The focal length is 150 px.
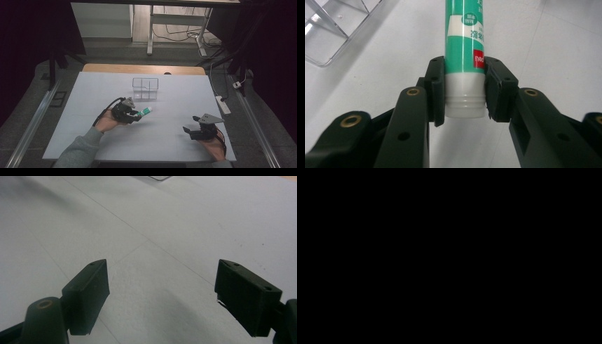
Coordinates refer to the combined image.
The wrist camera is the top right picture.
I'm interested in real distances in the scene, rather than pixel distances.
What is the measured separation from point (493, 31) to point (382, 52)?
141 mm

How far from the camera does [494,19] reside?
0.21 meters

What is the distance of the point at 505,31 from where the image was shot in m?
0.20

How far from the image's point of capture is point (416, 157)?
44 millimetres

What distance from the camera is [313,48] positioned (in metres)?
0.17

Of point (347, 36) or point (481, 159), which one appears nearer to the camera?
point (481, 159)

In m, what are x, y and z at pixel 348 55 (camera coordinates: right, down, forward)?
(-0.122, -0.033, 0.174)

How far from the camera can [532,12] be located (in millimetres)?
219

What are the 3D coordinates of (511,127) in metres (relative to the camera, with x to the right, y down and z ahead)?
(0.031, 0.023, 0.081)

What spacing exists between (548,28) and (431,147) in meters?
0.22

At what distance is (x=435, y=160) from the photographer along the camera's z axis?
0.473ft

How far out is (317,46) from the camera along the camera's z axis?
0.17 meters

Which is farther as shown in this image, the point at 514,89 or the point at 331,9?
the point at 331,9

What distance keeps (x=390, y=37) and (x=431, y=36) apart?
0.05 metres

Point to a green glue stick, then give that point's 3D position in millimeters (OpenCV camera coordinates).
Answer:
(465, 53), at (7, -18, 87)

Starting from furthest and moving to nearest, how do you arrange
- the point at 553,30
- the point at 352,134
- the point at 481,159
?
1. the point at 553,30
2. the point at 481,159
3. the point at 352,134

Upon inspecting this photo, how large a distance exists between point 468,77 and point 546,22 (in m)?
0.20

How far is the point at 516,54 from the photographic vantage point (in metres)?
0.19
